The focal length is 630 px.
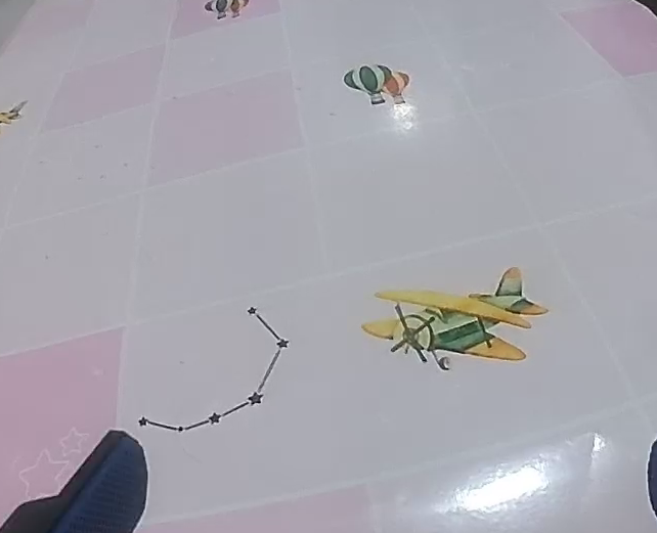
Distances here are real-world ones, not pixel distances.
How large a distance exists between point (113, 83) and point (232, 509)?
1.166 feet

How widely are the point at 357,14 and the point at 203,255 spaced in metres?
0.251

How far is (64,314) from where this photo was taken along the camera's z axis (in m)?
0.286

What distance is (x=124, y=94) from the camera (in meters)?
0.431

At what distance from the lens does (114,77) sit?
456 mm

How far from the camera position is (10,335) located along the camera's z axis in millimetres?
283

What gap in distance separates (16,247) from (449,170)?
243 millimetres

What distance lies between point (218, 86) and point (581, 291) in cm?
27.8

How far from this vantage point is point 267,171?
330 millimetres

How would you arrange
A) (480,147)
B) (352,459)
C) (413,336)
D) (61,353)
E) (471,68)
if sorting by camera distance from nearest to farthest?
1. (352,459)
2. (413,336)
3. (61,353)
4. (480,147)
5. (471,68)

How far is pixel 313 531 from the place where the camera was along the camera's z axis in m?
0.192

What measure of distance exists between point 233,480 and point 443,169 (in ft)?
0.588

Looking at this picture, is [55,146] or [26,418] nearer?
[26,418]

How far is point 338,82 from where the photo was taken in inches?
15.04

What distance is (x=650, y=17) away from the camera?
0.381 m

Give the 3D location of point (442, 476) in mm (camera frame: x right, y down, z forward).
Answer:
(36, 69, 196)

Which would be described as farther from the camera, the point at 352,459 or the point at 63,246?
the point at 63,246

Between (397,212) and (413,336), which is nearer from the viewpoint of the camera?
(413,336)

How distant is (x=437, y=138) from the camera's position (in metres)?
0.322

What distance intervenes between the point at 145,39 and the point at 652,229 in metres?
0.423

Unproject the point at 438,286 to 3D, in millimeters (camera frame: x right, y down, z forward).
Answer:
(44, 8, 252)

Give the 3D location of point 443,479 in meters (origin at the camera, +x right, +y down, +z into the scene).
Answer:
(0.037, 0.070, 0.196)

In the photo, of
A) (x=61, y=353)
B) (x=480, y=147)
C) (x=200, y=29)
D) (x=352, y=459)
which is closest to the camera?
(x=352, y=459)
